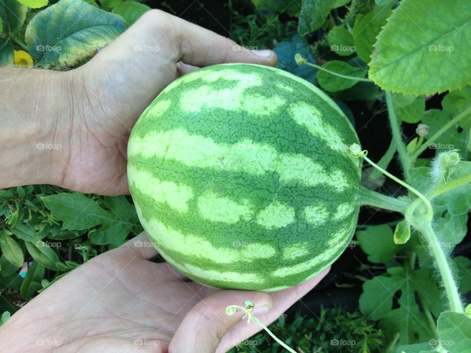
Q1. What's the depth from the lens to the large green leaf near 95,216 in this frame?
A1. 460 millimeters.

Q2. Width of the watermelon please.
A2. Something like 136 millimeters.

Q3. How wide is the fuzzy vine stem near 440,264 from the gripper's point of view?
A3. I'd put it at 7 millimeters.

